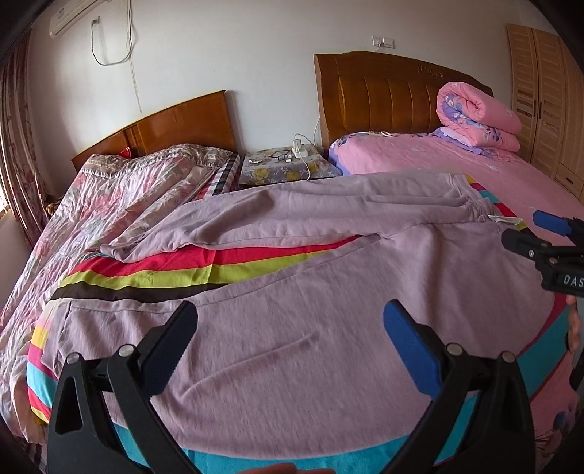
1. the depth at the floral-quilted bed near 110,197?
Estimated at 109.2 cm.
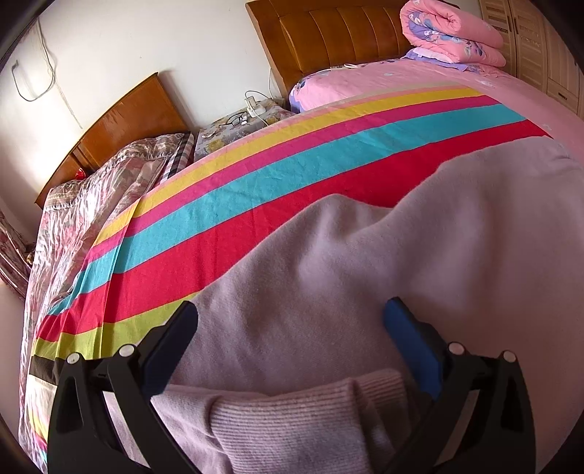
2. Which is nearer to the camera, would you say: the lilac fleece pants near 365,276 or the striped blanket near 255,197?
The lilac fleece pants, by the look of it.
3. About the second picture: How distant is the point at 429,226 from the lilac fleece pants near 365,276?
Looks like 4.4 cm.
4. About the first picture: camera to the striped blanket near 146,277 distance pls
Roughly 34.5 cm.
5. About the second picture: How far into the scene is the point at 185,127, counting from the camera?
About 116.1 cm from the camera.
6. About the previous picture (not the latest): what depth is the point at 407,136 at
The point at 407,136 sits about 122.7 cm away.
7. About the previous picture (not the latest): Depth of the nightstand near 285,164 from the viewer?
Depth: 124.8 cm.
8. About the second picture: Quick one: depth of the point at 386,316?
Roughly 9.6 cm.
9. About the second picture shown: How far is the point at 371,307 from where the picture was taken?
Somewhere near 10.2 cm.
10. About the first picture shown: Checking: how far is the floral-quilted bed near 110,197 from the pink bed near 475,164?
Looks like 217.2 cm.
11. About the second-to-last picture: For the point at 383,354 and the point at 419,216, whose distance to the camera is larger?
The point at 419,216 is further.
